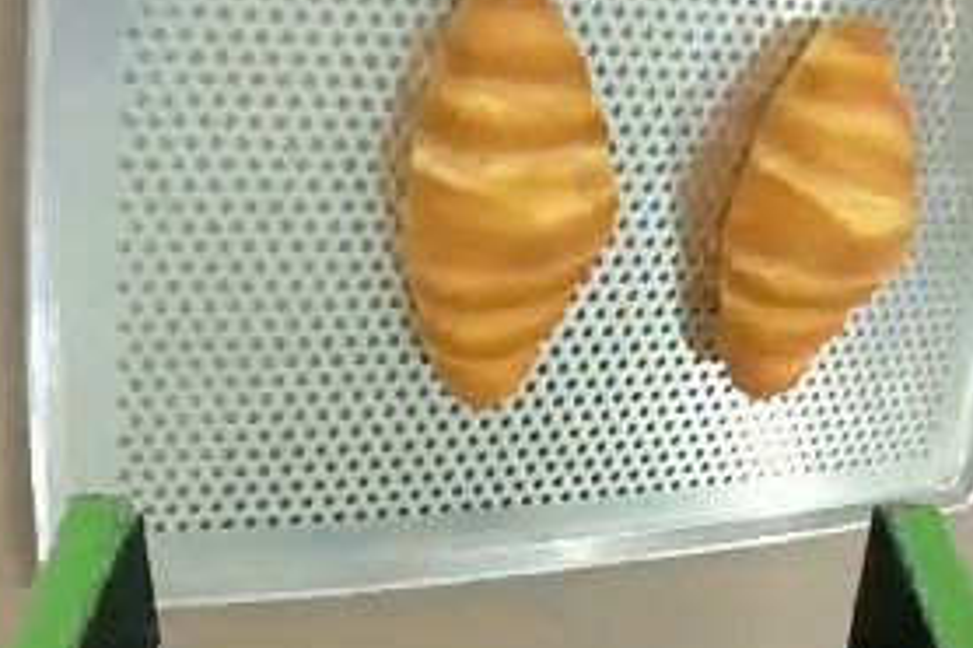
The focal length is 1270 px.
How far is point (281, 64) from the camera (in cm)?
39.7
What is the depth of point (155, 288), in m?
0.40
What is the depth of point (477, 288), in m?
0.40
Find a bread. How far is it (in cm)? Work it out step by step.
Pixel: (502, 166)
Endpoints: (400, 189), (617, 189)
Size in pixels = 617 - 400 = 217 px
Real size: about 6.9 cm
Depth = focal length * real size / size in pixels = 1270 * 6.9 / 217 = 40.4 cm
